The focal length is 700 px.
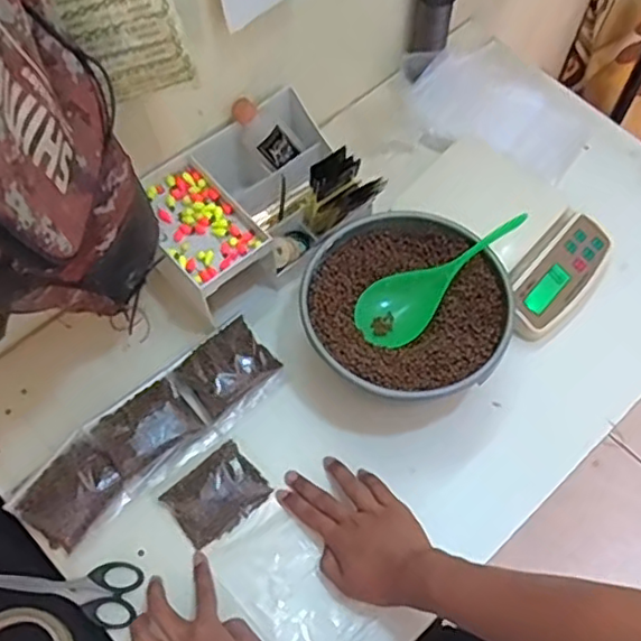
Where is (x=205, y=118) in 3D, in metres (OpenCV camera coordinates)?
(-0.116, -0.204, 0.739)

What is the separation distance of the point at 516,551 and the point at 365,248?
801 mm

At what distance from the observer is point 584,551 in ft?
4.21

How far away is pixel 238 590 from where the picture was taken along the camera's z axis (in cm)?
63.5

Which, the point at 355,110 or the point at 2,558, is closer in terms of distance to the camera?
the point at 2,558

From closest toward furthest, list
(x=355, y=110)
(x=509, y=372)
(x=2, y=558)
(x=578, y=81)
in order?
(x=2, y=558), (x=509, y=372), (x=355, y=110), (x=578, y=81)

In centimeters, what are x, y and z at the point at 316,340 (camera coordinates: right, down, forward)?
(-0.3, 1.9, 65.0)

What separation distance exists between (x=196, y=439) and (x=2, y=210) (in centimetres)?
33.5

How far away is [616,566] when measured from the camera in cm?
127.3

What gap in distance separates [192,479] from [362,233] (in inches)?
11.66

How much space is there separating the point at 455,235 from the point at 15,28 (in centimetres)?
43.0

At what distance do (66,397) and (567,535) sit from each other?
0.98m

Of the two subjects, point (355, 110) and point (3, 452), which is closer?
point (3, 452)

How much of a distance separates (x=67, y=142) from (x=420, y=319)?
0.35m

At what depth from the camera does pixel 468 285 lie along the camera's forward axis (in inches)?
27.14

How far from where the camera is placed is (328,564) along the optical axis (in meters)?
0.62

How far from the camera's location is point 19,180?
42.2 centimetres

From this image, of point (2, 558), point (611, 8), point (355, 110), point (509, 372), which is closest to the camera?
point (2, 558)

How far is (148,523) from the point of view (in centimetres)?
67.2

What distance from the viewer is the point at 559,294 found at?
75.4 cm

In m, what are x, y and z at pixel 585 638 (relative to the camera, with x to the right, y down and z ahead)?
(0.155, 0.186, 0.393)

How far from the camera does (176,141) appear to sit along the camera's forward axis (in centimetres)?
73.5

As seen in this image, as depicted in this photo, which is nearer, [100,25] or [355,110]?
[100,25]
